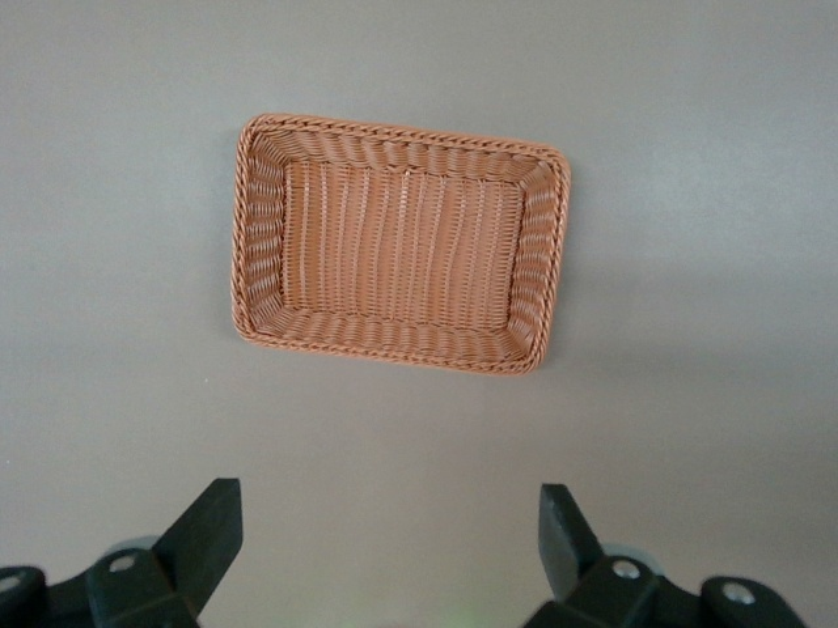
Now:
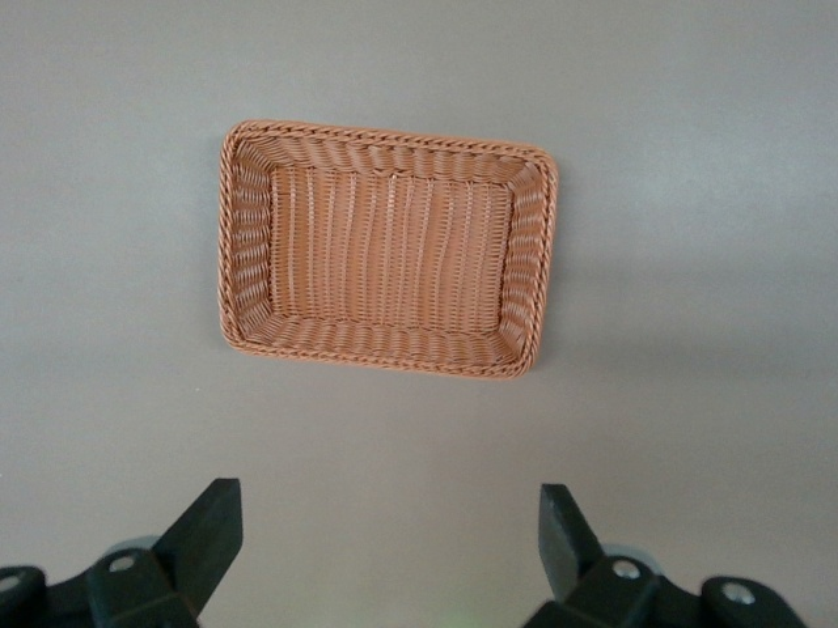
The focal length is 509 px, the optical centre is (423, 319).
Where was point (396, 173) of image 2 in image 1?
[409, 169]
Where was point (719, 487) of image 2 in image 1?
[721, 488]
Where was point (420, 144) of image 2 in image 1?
[435, 141]
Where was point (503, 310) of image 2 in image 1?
[512, 308]
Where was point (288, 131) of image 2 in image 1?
[305, 125]
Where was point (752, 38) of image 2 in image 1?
[764, 44]
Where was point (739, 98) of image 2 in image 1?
[749, 103]
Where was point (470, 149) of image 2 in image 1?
[484, 147]
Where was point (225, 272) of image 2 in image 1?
[239, 264]
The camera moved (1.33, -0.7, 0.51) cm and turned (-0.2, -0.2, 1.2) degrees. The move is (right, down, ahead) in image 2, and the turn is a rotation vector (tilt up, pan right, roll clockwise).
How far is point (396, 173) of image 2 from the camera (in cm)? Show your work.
In image 1: (409, 169)
Lens distortion: small
Without the rotation = (409, 169) rotated by (0.2, 0.2, -1.2) degrees = (408, 167)
Parallax in x = 408 - 396 = 12 px
Pixels from centre = 408 - 423 = -15 px
Depth = (focal length * move right - pixels from centre * move ahead) / parallax = (509 * 1.33 - (-15) * 0.51) / 12 = (676.97 - (-7.65)) / 12 = 684.62 / 12 = 57.1 cm
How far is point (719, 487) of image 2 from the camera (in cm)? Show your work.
In image 1: (721, 488)
Lens distortion: small
Without the rotation = (721, 488) rotated by (0.2, 0.2, -1.2) degrees = (727, 480)
Parallax in x = 727 - 719 = 8 px, too small to triangulate
Depth by eye ≈ 63.4 cm
